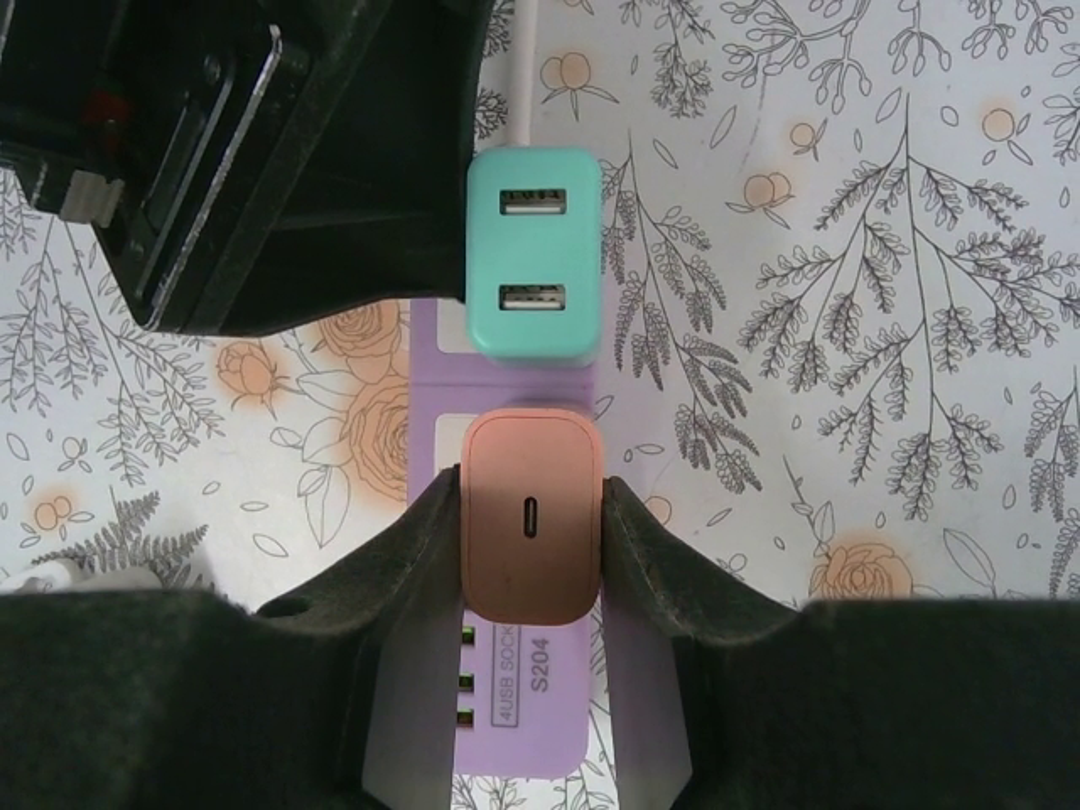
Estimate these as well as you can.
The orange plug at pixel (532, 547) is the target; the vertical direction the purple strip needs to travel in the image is up.
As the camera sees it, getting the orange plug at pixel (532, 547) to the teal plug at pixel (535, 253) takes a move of 1 mm right, 56 mm up and 4 mm back.
